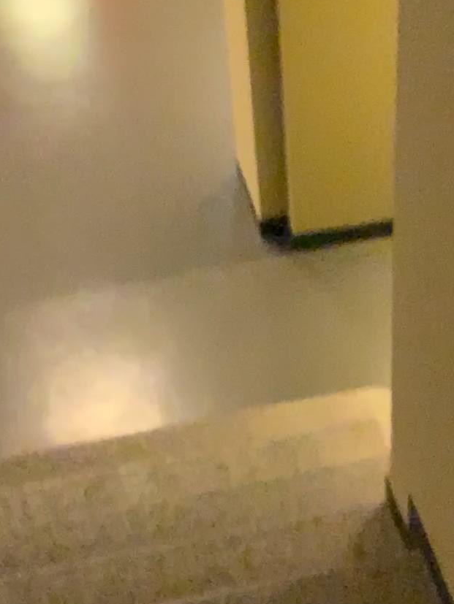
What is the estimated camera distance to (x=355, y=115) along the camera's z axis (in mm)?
4744

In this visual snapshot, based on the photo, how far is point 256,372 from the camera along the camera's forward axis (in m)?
4.53

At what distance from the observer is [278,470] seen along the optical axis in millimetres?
3623

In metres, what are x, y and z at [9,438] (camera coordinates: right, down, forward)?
(-0.79, 0.50, 4.28)

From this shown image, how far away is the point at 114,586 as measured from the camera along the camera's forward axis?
9.96 feet

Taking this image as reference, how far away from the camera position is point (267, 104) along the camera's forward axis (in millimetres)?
4607

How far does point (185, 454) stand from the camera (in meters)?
3.93

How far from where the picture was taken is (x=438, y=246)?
7.38 feet

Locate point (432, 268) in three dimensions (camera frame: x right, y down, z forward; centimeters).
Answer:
(41, -7, 231)

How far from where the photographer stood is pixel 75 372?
4.60 metres

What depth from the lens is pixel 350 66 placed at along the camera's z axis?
4583 millimetres
